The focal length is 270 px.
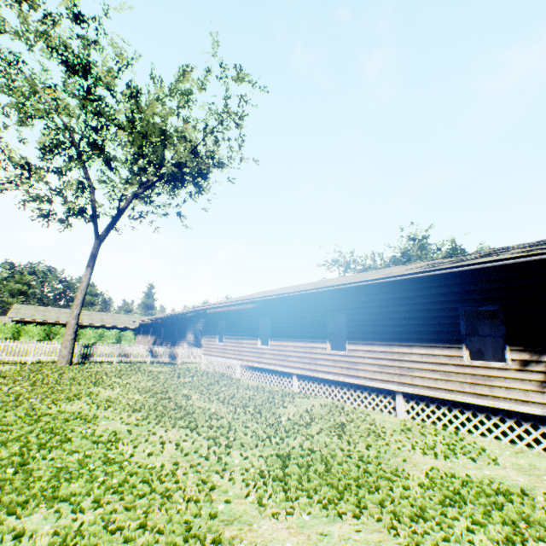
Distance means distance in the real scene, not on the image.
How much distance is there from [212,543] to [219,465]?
6.82 feet

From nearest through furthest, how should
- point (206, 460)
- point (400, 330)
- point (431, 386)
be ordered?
point (206, 460) < point (431, 386) < point (400, 330)

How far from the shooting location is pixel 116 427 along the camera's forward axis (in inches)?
257

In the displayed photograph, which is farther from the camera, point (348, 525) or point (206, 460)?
point (206, 460)

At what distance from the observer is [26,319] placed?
38406mm

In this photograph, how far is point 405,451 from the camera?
605 centimetres

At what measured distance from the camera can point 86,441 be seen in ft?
17.6

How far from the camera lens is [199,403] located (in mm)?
9508

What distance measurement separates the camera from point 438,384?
8.13m

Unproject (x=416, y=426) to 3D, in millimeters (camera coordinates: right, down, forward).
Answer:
(4225, 4501, 8023)

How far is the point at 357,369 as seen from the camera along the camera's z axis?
1029 cm

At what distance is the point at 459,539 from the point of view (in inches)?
125

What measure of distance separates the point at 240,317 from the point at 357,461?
41.8 ft

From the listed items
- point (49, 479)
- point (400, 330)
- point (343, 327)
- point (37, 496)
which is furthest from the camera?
point (343, 327)

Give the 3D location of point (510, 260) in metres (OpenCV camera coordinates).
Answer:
(5.60, -0.29, 6.43)

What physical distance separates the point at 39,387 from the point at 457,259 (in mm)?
16226

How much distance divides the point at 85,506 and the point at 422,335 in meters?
8.97

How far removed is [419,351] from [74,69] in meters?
22.7

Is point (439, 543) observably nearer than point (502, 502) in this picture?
Yes

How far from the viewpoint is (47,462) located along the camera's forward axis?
455 centimetres

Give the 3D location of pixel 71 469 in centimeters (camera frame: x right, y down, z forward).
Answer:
(-311, 303, 421)

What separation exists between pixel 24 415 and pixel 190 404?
13.8 ft

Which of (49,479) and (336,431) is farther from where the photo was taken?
(336,431)
